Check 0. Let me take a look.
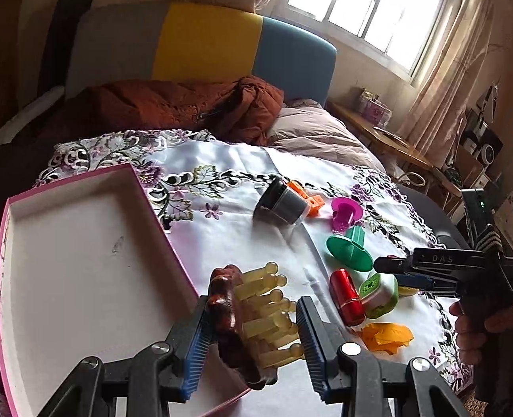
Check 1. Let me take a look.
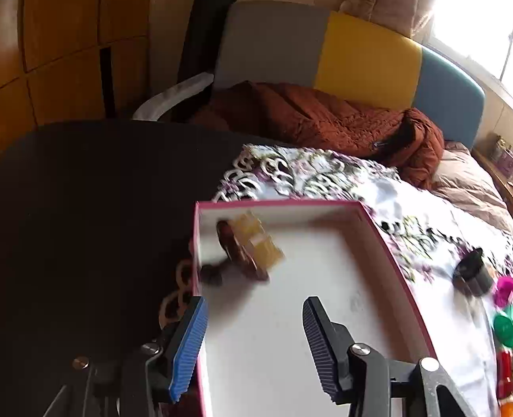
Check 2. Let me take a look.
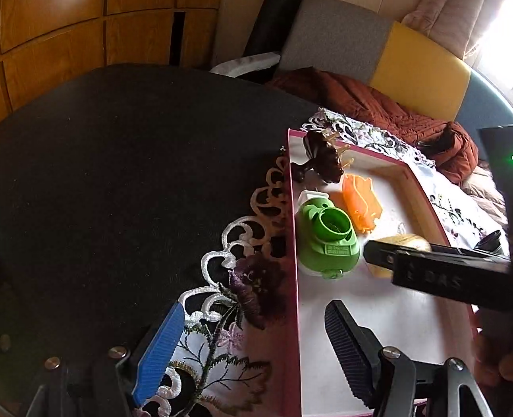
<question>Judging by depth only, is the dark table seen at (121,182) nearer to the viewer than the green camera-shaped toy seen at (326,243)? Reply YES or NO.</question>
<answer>NO</answer>
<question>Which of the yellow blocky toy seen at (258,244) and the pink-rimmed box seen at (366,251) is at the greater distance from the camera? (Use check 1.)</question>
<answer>pink-rimmed box</answer>
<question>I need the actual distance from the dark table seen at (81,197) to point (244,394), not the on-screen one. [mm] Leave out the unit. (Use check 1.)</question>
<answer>306</answer>
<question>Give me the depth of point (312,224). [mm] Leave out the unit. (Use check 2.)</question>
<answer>175</answer>
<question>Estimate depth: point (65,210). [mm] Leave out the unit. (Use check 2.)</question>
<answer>188</answer>
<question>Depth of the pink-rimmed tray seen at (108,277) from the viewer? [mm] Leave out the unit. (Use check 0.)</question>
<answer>195</answer>
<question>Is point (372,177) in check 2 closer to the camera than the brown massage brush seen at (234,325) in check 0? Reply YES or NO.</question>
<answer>NO</answer>
